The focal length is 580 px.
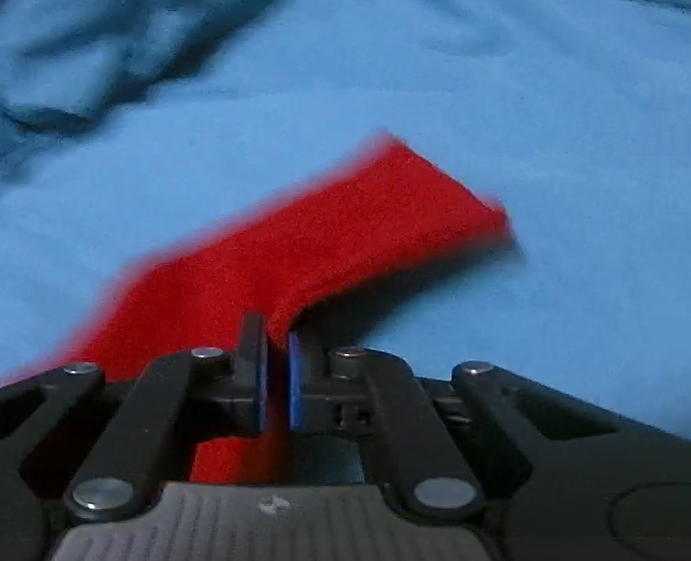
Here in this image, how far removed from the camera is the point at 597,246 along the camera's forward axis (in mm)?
150

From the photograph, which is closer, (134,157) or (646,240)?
(646,240)

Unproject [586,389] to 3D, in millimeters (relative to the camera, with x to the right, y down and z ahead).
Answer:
(57, 27, 127)

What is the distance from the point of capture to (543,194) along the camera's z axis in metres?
0.168

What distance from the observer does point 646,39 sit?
19.9 centimetres

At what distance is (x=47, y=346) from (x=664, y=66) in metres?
0.244

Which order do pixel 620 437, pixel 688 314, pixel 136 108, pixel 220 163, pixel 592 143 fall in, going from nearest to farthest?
pixel 620 437
pixel 688 314
pixel 592 143
pixel 220 163
pixel 136 108

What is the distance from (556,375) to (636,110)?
0.105m

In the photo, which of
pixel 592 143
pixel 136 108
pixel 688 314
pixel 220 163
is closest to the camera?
pixel 688 314

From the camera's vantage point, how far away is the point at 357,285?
0.153 m

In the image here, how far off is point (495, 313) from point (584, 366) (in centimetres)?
2.9

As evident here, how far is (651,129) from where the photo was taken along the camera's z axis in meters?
0.170

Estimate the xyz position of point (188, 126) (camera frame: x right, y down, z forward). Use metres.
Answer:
(-0.067, -0.065, 0.233)

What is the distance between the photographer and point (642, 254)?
0.470 feet

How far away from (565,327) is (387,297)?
48 millimetres

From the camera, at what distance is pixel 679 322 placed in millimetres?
128

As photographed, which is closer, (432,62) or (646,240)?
(646,240)

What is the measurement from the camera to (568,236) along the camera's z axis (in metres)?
0.155

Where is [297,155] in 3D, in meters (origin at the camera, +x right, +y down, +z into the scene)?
(-0.017, -0.045, 0.205)

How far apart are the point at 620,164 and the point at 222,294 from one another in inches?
4.99

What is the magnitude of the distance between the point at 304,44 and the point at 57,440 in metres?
0.248

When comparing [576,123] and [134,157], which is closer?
[576,123]

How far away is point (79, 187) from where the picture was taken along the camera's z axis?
8.74 inches
